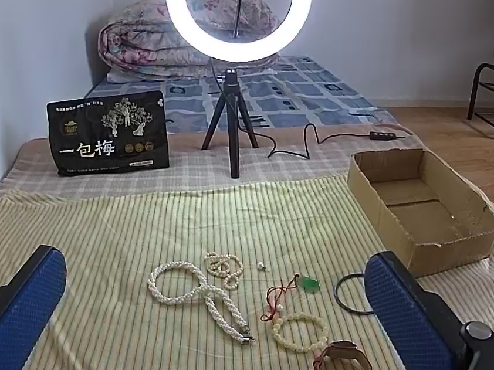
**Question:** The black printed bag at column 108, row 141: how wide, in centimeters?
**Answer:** I'd estimate 14.5 cm.

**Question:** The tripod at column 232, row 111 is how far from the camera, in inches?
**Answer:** Looks like 26.5 in.

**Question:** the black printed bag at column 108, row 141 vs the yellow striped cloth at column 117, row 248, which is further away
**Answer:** The black printed bag is the more distant one.

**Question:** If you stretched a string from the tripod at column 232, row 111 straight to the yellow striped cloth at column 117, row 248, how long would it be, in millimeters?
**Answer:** Looks like 332 mm.

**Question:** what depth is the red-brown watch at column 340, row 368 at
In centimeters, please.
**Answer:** It's 29.7 cm away.

